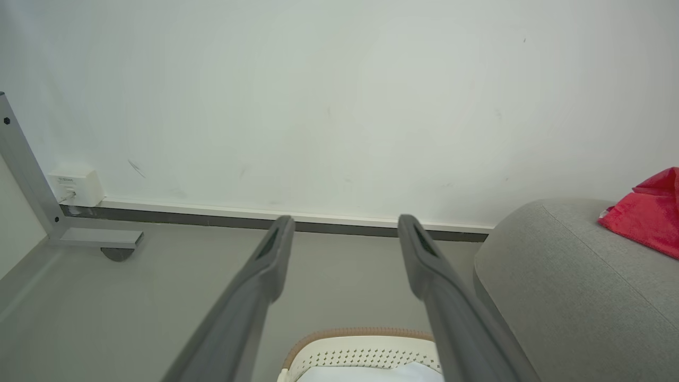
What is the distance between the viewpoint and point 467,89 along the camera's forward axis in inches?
24.40

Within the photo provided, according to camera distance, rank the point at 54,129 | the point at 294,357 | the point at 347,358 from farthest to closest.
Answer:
the point at 54,129
the point at 347,358
the point at 294,357

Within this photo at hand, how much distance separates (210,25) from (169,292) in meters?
0.58

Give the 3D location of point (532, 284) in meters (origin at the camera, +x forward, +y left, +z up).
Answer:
(0.488, -0.366, -0.156)

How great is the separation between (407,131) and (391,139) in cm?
4.4

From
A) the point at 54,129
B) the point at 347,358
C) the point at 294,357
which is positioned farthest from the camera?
the point at 54,129

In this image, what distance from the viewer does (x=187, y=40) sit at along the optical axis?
20.02 inches

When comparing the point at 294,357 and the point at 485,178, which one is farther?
the point at 485,178

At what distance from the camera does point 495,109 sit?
0.66m

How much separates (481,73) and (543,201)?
0.32 m

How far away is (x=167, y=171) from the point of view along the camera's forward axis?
2.189ft

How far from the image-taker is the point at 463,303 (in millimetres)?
66

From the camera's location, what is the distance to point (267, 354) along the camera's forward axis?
517mm

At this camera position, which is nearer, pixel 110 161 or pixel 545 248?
pixel 545 248

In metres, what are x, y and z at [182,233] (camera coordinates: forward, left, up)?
(0.738, 0.454, -0.087)

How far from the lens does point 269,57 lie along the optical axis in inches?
21.32

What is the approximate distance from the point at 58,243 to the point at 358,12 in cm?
83.2

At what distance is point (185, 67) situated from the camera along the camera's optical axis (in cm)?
53.6

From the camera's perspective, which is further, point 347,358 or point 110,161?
point 110,161

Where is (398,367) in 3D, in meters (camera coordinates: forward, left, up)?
(0.481, -0.107, -0.309)

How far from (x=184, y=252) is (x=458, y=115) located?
2.617 ft

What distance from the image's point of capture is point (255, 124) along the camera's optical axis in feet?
2.04

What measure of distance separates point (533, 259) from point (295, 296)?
518 mm
